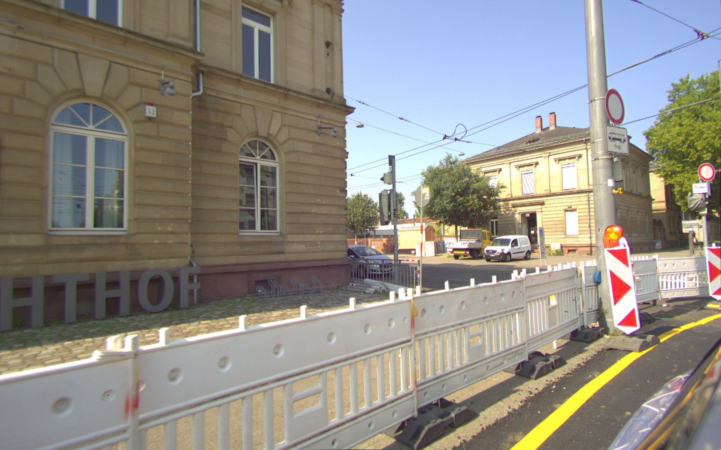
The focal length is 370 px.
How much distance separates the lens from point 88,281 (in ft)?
24.2

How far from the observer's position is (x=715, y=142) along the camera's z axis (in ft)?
104

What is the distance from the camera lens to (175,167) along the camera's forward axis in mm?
8693

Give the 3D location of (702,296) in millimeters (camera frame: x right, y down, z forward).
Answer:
(8589, 1808, 9227)

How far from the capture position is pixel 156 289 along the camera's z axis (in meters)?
8.22

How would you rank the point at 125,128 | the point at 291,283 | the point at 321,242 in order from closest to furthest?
the point at 125,128
the point at 291,283
the point at 321,242

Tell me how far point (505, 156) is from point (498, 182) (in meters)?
4.30

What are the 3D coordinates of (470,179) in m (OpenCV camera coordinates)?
(10.04, -3.42, 32.49)

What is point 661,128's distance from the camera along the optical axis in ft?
129

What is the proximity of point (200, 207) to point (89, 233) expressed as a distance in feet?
7.87

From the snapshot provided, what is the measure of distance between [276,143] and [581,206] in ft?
97.9

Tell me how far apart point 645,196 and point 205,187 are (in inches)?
1696

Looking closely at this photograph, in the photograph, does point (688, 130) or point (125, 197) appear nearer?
point (125, 197)

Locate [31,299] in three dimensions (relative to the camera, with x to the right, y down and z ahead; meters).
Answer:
(-5.65, 1.32, 6.49)

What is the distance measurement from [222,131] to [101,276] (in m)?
4.54

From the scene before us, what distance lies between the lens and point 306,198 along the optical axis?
455 inches

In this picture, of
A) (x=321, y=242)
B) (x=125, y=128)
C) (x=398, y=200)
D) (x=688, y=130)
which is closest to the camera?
(x=125, y=128)

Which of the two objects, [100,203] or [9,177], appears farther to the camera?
[100,203]

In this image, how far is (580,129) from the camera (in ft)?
108

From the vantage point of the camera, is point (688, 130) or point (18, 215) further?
point (688, 130)

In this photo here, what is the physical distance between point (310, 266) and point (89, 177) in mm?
6019

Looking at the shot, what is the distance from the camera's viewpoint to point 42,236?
279 inches

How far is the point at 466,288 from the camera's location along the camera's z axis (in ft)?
38.9
